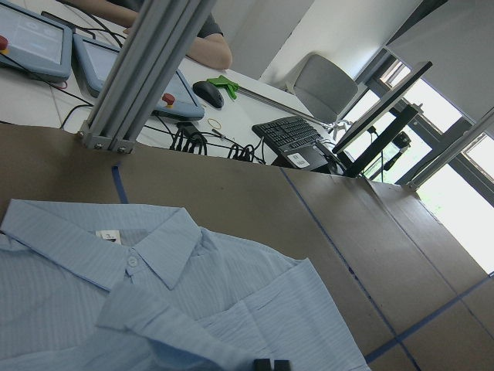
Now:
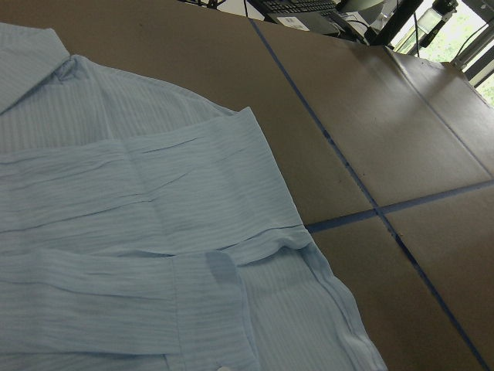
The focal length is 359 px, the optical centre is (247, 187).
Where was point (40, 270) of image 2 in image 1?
out of view
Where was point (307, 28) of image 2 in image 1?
[308, 163]
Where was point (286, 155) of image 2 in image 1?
[334, 296]
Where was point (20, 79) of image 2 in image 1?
[178, 256]
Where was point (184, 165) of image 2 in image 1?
[282, 316]
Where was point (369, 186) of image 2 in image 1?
[387, 316]
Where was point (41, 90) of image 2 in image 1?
[188, 262]
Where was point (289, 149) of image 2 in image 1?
[335, 290]
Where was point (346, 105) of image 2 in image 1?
[356, 240]
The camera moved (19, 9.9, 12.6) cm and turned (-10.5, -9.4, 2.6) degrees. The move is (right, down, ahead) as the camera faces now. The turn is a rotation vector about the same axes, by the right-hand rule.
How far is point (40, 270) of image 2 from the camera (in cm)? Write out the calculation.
In image 1: out of view, so can't triangulate
Estimated depth ≈ 22.8 cm
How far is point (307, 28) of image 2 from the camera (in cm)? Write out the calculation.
In image 1: (308, 163)
Lens distortion: small
Corrected for the turn = (308, 163) rotated by (10.5, 9.4, -2.6) degrees = (371, 88)
Shift in x = 371 − 307 = 64 px
Pixels from centre = 371 − 247 = 124 px
Depth = (focal length × move right − pixels from centre × move ahead) ÷ shift = (359 × 19 − 124 × 12.6) ÷ 64 = (6821 − 1562.4) ÷ 64 = 5258.6 ÷ 64 = 82.2 cm
